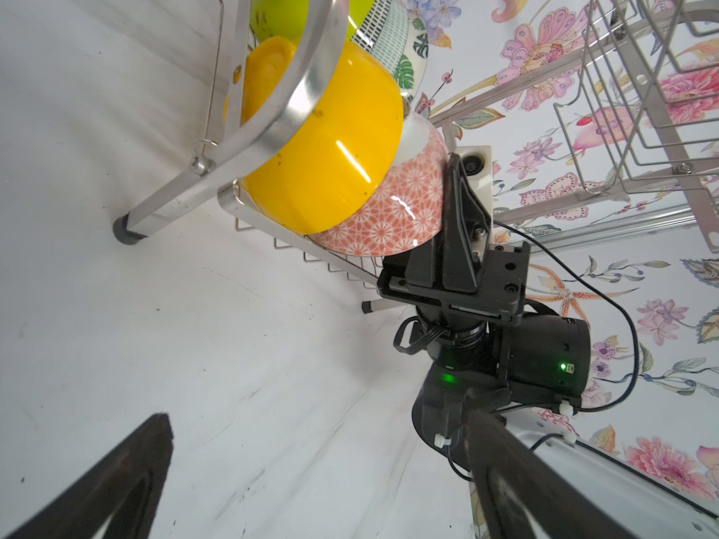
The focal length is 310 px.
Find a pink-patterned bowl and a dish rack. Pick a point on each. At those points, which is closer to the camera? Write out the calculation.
Pink-patterned bowl: at (396, 221), depth ≈ 18.0 cm
Dish rack: at (225, 160), depth ≈ 12.7 cm
Compare the depths: 12.7 < 18.0
Answer: dish rack
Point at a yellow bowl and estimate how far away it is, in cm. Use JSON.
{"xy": [323, 175], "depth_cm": 15.7}
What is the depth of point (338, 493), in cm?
29.5
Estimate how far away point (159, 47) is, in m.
0.231
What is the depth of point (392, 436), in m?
0.413
